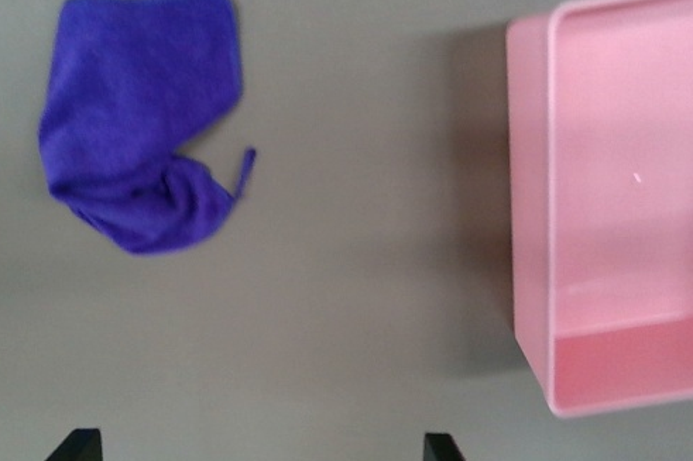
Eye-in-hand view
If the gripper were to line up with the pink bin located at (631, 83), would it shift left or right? right
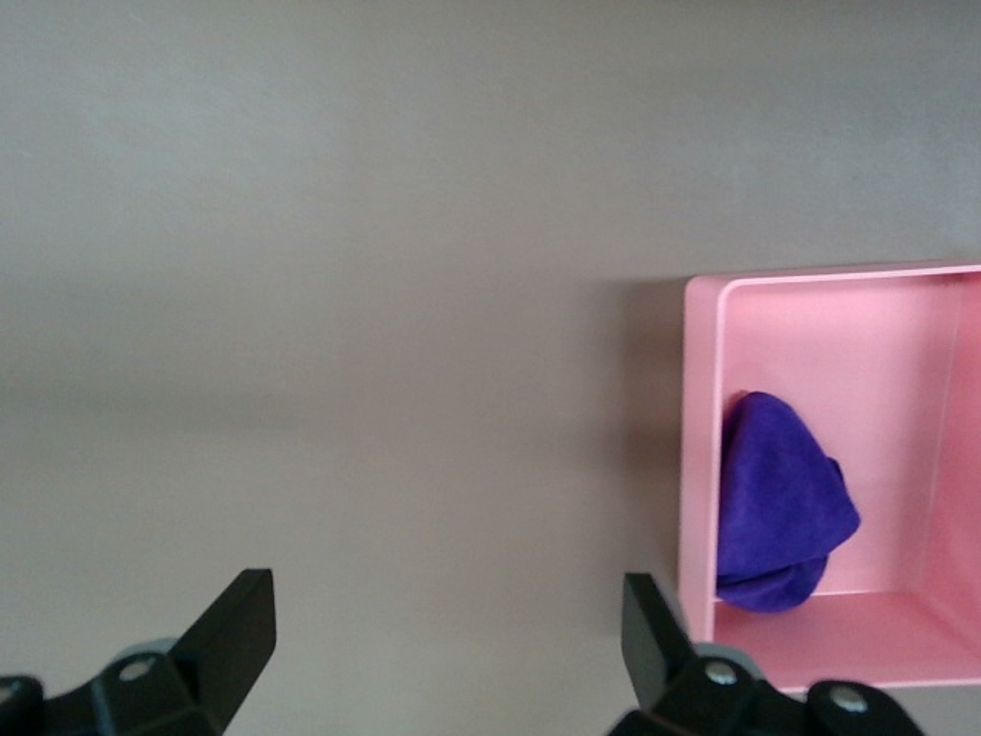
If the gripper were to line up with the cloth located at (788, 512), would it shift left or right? right
